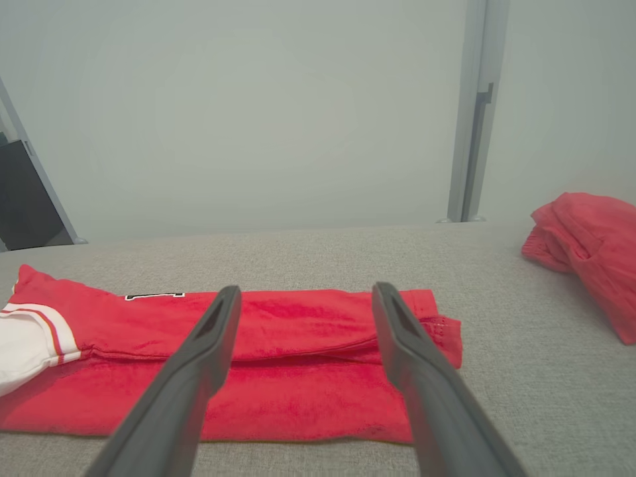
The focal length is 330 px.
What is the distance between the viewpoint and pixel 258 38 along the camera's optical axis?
0.626m

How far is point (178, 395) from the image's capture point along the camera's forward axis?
0.209ft

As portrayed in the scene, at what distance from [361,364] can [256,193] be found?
60.2 centimetres

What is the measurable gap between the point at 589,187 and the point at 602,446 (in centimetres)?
68.9

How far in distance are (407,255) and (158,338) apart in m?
0.261

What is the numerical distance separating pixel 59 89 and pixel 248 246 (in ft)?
2.083

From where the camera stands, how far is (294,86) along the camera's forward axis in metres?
0.656

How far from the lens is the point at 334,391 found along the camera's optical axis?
7.90 inches

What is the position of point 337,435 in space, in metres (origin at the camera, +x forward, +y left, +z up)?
(0.177, -0.011, -0.112)

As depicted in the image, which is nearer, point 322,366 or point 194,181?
point 322,366

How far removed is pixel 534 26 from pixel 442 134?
0.707 feet

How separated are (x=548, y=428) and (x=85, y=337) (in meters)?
0.319

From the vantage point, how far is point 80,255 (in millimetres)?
461

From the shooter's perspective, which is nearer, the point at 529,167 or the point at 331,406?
the point at 331,406

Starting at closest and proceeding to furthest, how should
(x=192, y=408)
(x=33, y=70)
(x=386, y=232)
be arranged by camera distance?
(x=192, y=408)
(x=386, y=232)
(x=33, y=70)

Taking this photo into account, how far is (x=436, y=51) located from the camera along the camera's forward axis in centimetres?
61.2

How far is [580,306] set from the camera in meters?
0.268

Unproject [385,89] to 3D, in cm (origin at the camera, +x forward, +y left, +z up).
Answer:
(64.6, -12.6, 27.8)

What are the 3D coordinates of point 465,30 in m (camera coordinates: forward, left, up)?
(0.593, -0.251, 0.355)

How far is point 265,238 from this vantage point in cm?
44.1

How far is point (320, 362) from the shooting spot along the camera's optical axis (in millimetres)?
225

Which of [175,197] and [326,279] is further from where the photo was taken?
[175,197]

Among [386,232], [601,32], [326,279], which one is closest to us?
[326,279]
